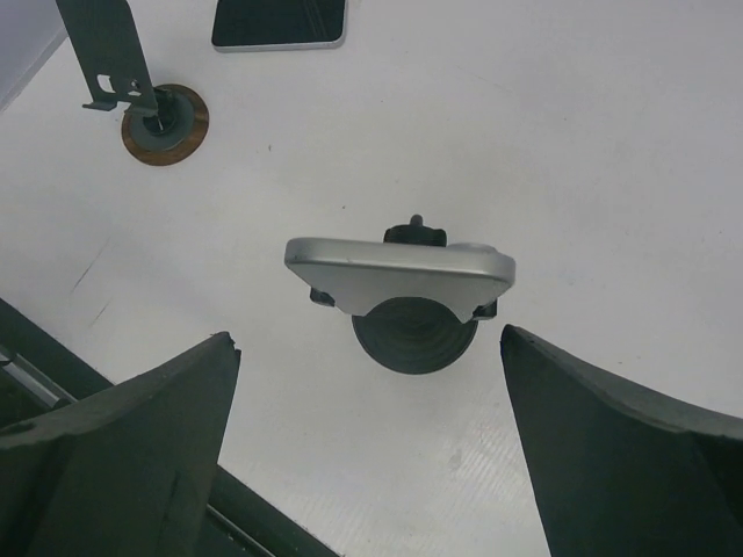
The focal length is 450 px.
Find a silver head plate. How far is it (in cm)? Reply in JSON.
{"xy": [399, 269], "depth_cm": 13.6}
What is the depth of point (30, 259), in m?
0.46
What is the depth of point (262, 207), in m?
0.45
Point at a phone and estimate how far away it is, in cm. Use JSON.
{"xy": [279, 22], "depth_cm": 48.5}
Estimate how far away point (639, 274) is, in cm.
40.0
